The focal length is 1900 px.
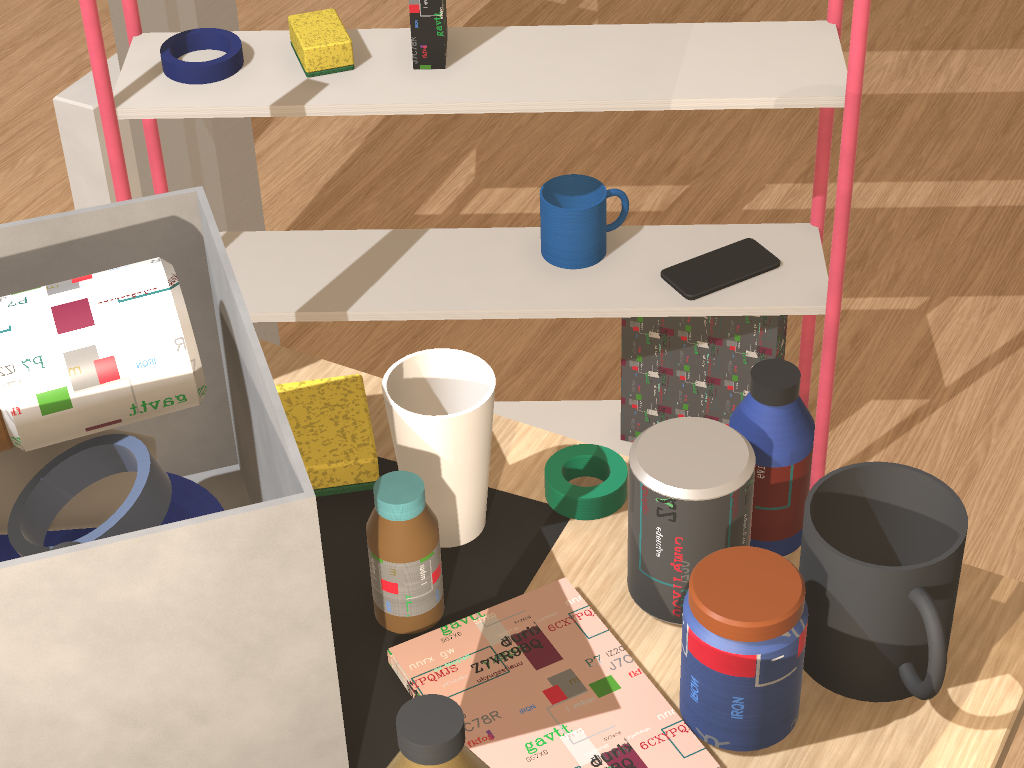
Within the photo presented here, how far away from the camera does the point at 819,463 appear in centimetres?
256.4

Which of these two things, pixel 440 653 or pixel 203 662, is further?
pixel 440 653

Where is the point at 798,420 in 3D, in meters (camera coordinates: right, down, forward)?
(0.173, 0.022, 1.143)

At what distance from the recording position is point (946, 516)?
43.05 inches

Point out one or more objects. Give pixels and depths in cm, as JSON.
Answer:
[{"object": "jar", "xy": [743, 648], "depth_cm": 101.8}, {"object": "cup", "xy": [445, 438], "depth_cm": 114.5}]

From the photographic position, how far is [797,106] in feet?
7.33

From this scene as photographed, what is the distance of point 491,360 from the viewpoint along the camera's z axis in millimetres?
2863

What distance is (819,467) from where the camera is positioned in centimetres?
256.8

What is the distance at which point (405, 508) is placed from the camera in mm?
1099

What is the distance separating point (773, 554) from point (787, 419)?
11.7 centimetres

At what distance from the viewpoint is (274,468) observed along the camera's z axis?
3.426 ft

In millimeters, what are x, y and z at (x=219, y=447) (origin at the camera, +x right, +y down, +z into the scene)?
(-195, 42, 1265)

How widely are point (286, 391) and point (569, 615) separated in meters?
0.28

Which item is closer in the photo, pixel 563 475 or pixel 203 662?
pixel 203 662

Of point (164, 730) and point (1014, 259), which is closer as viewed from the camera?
point (164, 730)

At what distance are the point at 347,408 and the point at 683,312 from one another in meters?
1.19

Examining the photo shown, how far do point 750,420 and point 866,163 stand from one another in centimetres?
221.4

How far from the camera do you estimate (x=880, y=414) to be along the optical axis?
107.73 inches
